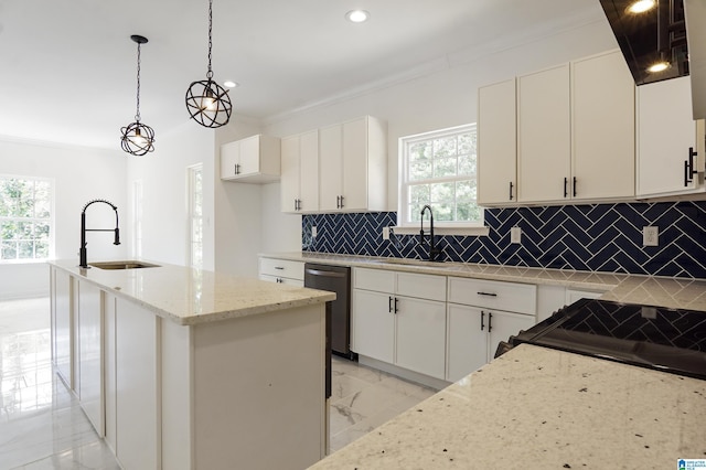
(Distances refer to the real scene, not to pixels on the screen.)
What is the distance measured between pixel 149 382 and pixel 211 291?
430 millimetres

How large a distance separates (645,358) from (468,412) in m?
0.53

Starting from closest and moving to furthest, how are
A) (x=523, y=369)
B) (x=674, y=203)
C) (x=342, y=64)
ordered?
(x=523, y=369), (x=674, y=203), (x=342, y=64)

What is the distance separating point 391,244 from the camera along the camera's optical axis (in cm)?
391

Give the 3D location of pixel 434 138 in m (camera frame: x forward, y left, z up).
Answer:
(3.70, -0.76, 0.90)

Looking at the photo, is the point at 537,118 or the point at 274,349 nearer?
the point at 274,349

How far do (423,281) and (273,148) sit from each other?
270cm

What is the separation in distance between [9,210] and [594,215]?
327 inches

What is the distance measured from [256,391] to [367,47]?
2853 mm

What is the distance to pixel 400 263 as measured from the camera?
11.8 ft

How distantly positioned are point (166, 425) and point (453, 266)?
2258 millimetres

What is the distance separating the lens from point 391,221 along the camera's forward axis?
393 centimetres

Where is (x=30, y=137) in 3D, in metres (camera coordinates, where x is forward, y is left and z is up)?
(6.55, 5.33, 1.61)

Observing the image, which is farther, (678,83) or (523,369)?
(678,83)

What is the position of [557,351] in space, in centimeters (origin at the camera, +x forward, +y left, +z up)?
(96, -49, -28)

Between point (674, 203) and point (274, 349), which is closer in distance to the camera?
point (274, 349)

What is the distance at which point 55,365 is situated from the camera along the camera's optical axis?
3.40 meters

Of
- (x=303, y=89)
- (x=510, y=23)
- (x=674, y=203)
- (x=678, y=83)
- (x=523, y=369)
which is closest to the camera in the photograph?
(x=523, y=369)

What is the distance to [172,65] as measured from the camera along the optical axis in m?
3.71

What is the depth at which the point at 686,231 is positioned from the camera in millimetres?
2383

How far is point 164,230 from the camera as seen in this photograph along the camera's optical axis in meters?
6.45

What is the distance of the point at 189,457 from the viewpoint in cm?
137

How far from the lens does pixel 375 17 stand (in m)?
2.84
